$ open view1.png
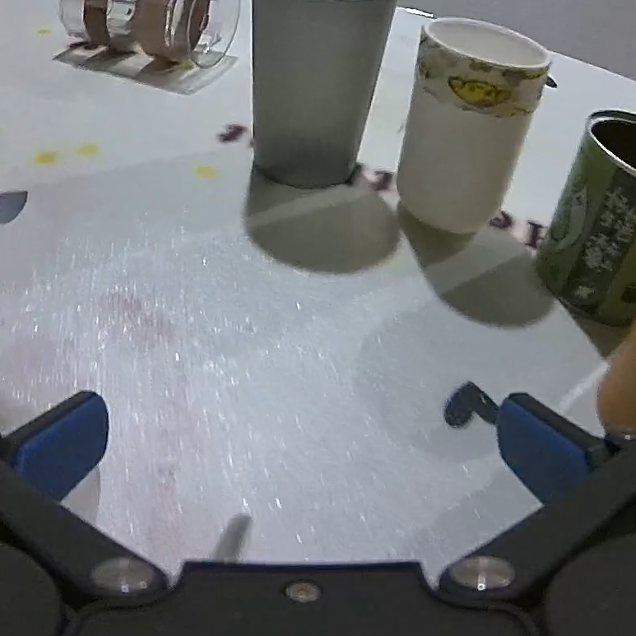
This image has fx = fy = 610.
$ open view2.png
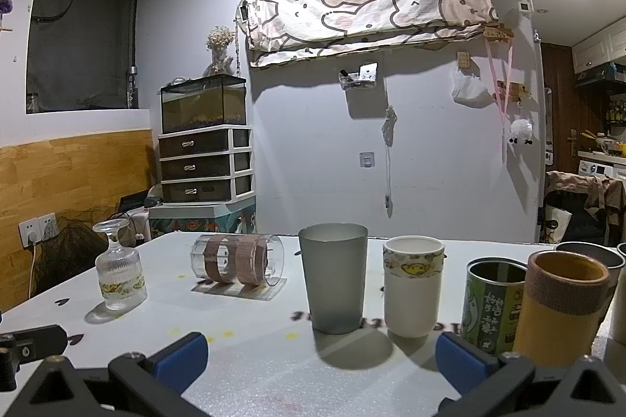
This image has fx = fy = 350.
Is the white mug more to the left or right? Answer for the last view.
right
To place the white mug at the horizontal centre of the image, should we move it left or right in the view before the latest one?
left
